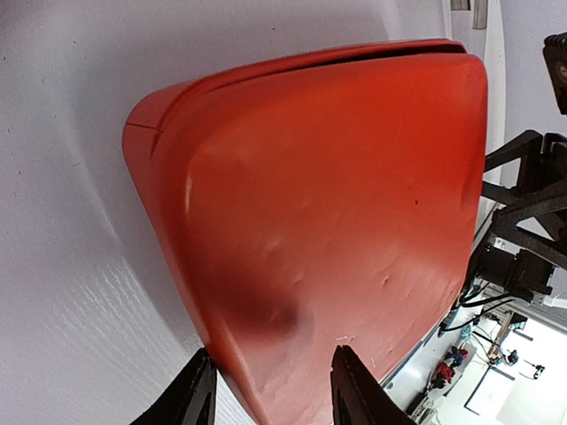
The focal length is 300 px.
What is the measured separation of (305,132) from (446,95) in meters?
0.081

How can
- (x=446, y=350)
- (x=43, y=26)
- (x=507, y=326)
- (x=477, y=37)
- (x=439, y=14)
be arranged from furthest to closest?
1. (x=507, y=326)
2. (x=446, y=350)
3. (x=477, y=37)
4. (x=439, y=14)
5. (x=43, y=26)

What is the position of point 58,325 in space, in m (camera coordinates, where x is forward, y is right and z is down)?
(0.104, -0.097, 0.053)

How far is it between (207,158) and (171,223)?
1.6 centimetres

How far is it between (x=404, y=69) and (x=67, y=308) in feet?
0.538

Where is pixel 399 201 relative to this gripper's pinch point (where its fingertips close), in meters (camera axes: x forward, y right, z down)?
(0.014, 0.047, -0.055)

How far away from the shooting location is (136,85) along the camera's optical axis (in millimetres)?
101

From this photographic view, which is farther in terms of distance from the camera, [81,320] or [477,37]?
[477,37]

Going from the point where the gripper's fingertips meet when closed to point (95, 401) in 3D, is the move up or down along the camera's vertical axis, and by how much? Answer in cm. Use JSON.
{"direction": "down", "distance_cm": 5.5}

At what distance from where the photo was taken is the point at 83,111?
0.092 metres

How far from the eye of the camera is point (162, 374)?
0.146 meters

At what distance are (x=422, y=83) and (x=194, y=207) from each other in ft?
0.300

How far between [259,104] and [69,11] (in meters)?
0.086

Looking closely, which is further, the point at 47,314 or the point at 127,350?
the point at 127,350

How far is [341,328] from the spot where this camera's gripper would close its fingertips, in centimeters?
3.1

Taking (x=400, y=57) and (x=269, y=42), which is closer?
(x=400, y=57)

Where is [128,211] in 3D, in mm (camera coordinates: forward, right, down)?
(114, -60, 2)

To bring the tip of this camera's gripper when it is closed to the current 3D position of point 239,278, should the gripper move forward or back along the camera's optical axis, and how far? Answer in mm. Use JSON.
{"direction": "back", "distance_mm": 19}

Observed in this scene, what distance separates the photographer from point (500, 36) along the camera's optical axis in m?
0.342

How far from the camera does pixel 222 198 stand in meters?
0.065

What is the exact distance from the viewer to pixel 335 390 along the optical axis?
3.49 inches

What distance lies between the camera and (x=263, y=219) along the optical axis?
7.3cm

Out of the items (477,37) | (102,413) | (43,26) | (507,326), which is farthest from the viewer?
(507,326)

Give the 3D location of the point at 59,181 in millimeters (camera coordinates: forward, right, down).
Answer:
(94, -81, -10)

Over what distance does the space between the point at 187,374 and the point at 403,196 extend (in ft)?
0.315

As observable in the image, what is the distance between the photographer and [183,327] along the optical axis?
5.77 inches

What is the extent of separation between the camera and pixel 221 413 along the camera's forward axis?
186 millimetres
